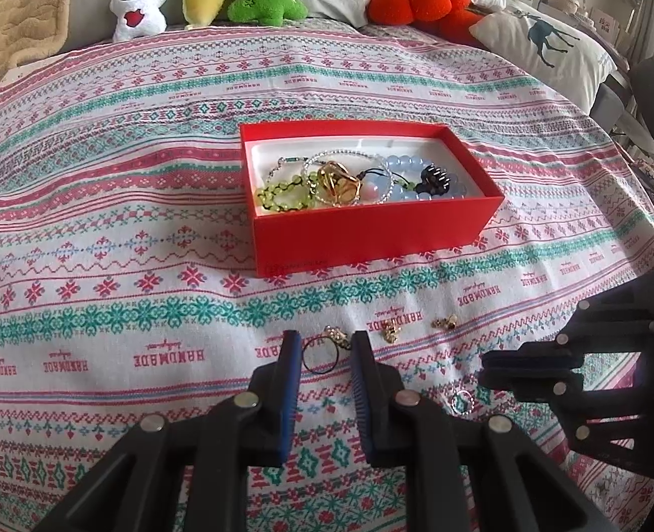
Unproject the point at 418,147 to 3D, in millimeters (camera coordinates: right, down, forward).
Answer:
(75, -97, 234)

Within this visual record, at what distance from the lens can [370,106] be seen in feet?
1.075

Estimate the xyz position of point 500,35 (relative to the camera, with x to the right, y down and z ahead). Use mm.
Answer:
(458, -602, 546)

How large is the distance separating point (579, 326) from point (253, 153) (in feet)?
0.762

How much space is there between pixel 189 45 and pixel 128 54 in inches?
3.61

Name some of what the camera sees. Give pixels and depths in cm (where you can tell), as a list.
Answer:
- bed cover (87,249): 15.7 cm
- tiny silver ring (462,402)
- red box (373,244): 19.6 cm
- thin dark ring (320,360)

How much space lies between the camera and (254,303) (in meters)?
0.179

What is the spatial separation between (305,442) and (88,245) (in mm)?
180

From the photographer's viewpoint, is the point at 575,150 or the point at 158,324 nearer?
the point at 158,324

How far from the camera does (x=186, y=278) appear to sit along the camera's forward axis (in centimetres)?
16.6

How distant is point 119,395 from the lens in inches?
4.95

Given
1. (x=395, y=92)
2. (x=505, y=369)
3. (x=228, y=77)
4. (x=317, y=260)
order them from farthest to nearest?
1. (x=395, y=92)
2. (x=228, y=77)
3. (x=317, y=260)
4. (x=505, y=369)

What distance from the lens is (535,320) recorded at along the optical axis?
20.4 centimetres

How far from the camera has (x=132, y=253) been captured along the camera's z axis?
0.550 ft

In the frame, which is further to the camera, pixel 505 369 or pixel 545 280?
pixel 545 280

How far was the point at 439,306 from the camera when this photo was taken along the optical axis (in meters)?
0.199

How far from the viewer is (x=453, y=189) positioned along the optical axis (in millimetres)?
214

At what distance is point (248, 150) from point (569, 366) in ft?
0.773
